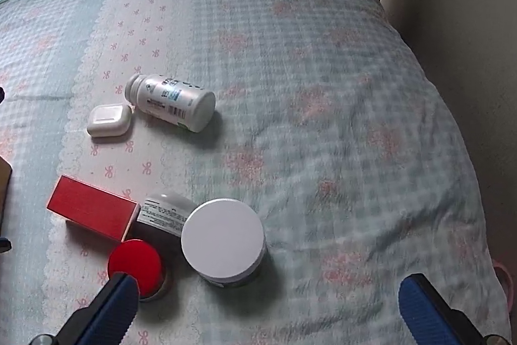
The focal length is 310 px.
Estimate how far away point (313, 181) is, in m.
0.317
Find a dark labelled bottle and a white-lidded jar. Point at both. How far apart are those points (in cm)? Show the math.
Dark labelled bottle: pixel (163, 214), depth ≈ 25.7 cm
White-lidded jar: pixel (223, 239), depth ≈ 24.3 cm
Difference in the image plane ≈ 5.8 cm
Depth difference = 25.7 - 24.3 = 1.4 cm
Total distance = √(difference in the image plane² + depth difference²) = √(5.8² + 1.4²) = 6.0 cm
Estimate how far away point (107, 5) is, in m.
0.445
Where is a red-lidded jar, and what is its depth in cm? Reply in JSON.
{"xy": [135, 262], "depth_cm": 24.8}
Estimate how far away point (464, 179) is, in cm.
33.1
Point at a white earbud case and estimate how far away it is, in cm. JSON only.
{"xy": [108, 119], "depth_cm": 32.8}
